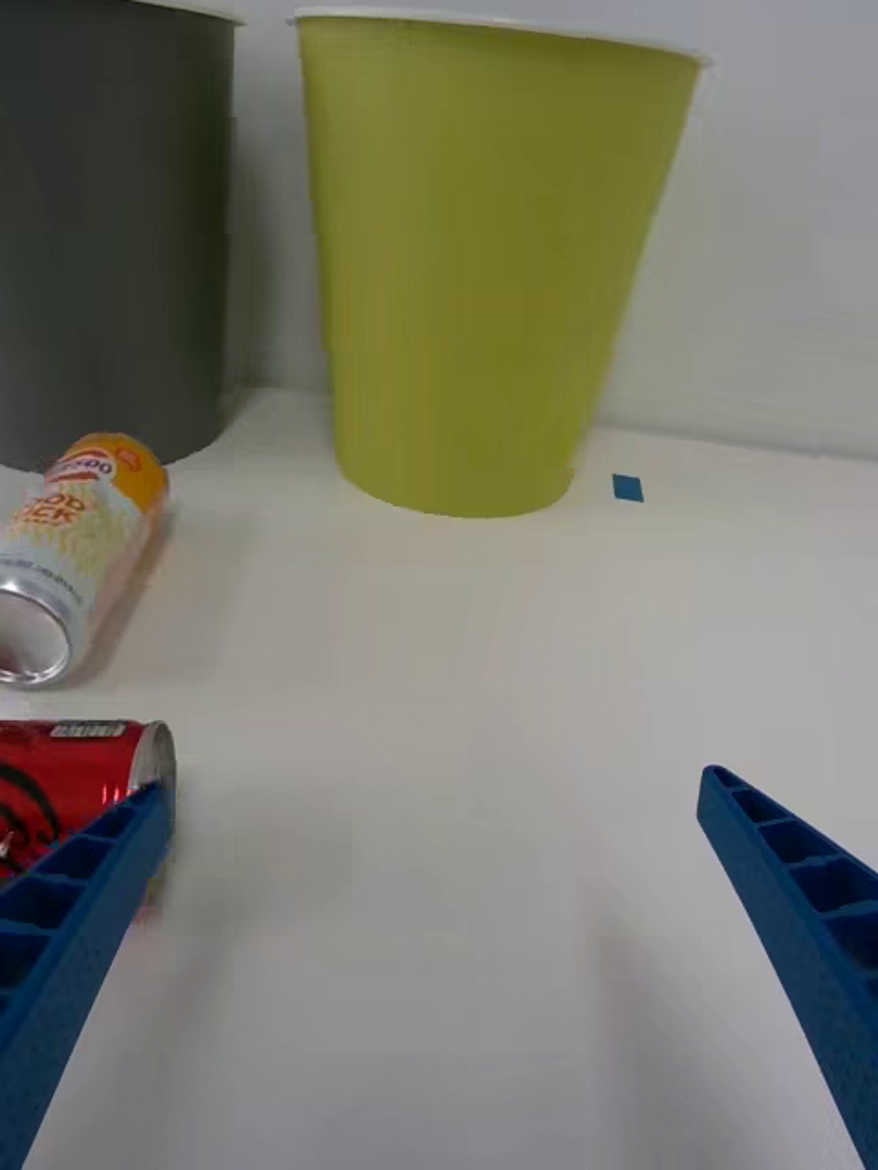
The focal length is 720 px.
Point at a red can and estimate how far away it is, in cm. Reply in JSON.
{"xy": [46, 787], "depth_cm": 18.1}
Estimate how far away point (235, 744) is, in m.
0.27
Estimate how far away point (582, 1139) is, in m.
0.17
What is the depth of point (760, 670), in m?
0.33
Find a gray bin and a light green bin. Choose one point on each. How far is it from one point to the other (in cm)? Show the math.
Gray bin: pixel (114, 152), depth: about 33.0 cm
Light green bin: pixel (483, 238), depth: about 32.2 cm
Gap across the image: about 17.7 cm
Depth gap = 33.0 - 32.2 = 0.8 cm
Straight-line distance = sqrt(gap across the image^2 + depth gap^2) = sqrt(17.7^2 + 0.8^2) = 17.7 cm
